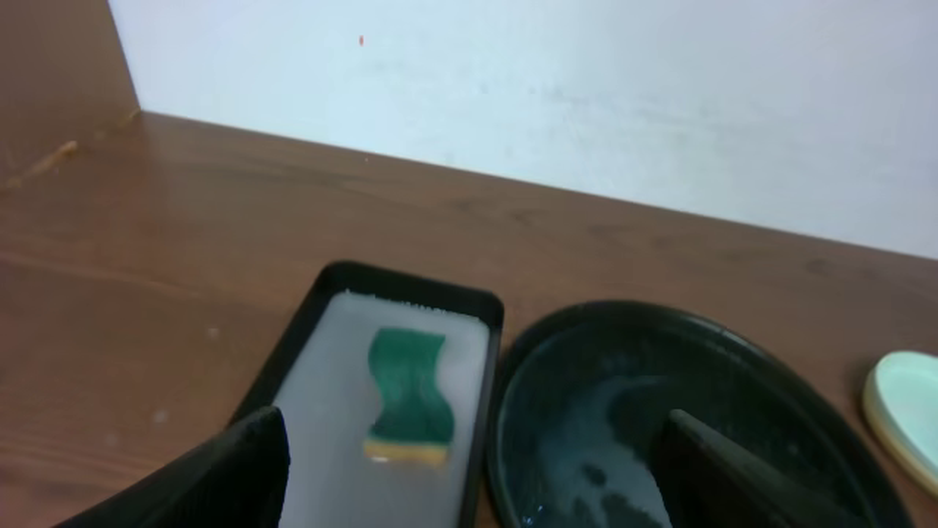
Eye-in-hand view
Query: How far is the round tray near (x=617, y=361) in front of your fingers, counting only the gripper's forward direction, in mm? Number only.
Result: 325
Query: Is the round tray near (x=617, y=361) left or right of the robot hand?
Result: right
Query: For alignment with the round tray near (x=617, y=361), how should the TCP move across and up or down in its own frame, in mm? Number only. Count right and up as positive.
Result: [149, -233]
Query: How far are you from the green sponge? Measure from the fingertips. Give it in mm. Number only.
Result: 293
